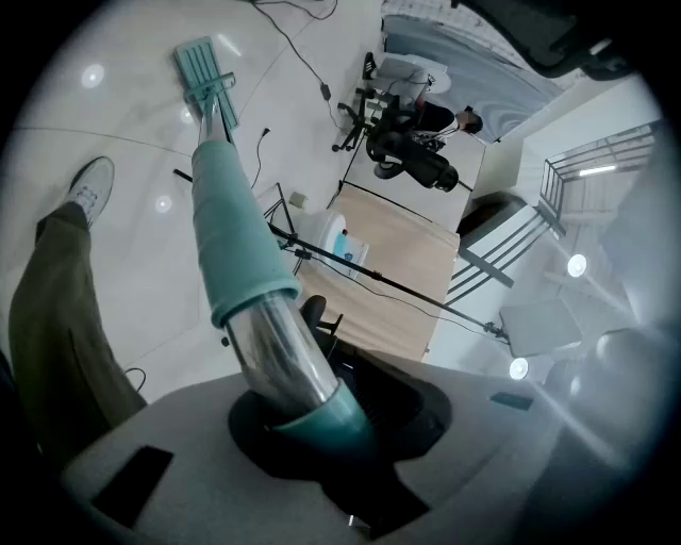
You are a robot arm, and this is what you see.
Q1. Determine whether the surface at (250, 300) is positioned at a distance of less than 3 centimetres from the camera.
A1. no

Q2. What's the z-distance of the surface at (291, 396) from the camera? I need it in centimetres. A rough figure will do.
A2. Approximately 6 centimetres.

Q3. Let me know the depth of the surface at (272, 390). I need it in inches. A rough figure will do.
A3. Looks like 2 inches.

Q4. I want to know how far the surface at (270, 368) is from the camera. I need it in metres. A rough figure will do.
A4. That's 0.06 metres.

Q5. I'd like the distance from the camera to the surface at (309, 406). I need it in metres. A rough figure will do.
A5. Close to 0.06 metres.

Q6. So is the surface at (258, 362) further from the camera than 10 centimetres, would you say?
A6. no

